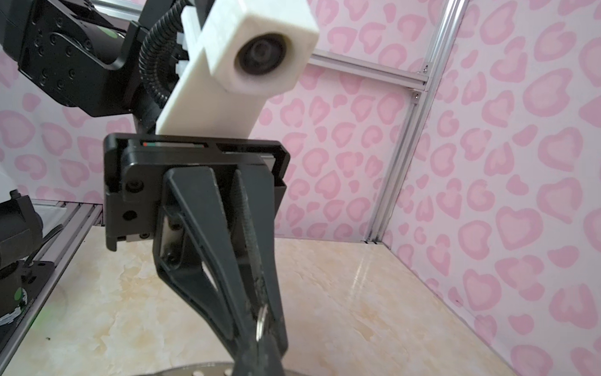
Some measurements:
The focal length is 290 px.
Q1. Tell me the distance from the viewpoint to the point at 151,110.
A1. 0.182m.

Q2. Is the distance from the camera to the point at 529,119 greater than the distance to the point at 246,85? (yes/no)
A2. Yes.

Q3. Estimate the distance between the camera and the point at 557,270.
A3. 0.512m.

Q4. Measure the point at 528,365 to the point at 557,270, straight line.
A4. 0.154m.

Q5. Between the point at 593,330 and the point at 529,119, what's the distance?
A5. 0.314m.

Q6. What's the distance from my viewpoint to the point at 528,365?
A6. 0.530m.

Q7. how far away is the point at 593,330 from the camera in this shot
A7. 0.470m.

